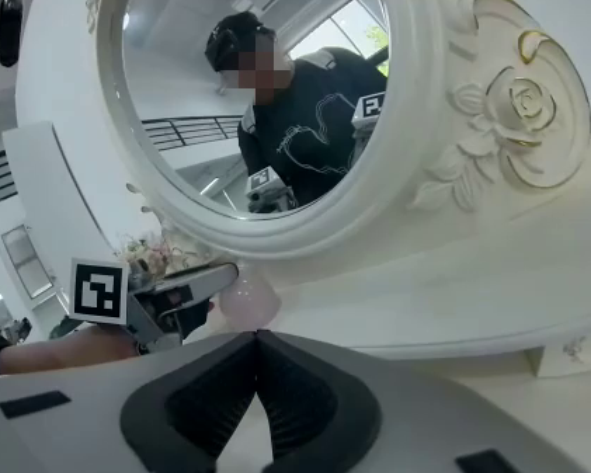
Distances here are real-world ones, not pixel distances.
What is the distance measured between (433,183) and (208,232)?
0.301 metres

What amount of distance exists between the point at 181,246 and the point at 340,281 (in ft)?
1.008

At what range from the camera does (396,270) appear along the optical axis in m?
0.229

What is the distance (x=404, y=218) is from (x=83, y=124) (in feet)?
2.853

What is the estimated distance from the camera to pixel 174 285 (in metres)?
0.206

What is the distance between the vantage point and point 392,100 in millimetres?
168

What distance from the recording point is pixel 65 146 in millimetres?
544

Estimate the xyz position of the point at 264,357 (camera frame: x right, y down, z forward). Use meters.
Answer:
(-0.013, 0.057, 0.093)

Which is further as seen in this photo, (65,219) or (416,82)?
(65,219)

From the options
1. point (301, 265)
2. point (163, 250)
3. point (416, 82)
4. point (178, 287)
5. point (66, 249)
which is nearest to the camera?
point (416, 82)

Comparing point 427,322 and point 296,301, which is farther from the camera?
point 296,301

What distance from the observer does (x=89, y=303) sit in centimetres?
14.9

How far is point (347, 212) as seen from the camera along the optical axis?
0.221 metres

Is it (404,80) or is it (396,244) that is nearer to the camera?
(404,80)

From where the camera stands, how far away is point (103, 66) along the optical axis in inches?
9.79

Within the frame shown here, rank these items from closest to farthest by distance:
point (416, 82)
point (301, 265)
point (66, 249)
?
1. point (416, 82)
2. point (301, 265)
3. point (66, 249)

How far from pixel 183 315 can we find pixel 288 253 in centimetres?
15.5

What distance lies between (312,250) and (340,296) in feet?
0.218

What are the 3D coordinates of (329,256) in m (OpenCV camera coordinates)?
(0.042, 0.024, 0.265)

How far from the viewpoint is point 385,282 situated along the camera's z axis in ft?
0.762

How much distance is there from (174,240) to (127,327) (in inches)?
9.66

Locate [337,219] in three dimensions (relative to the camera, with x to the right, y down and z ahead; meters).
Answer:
(0.045, -0.018, 0.229)

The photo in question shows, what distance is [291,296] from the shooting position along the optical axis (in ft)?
0.995
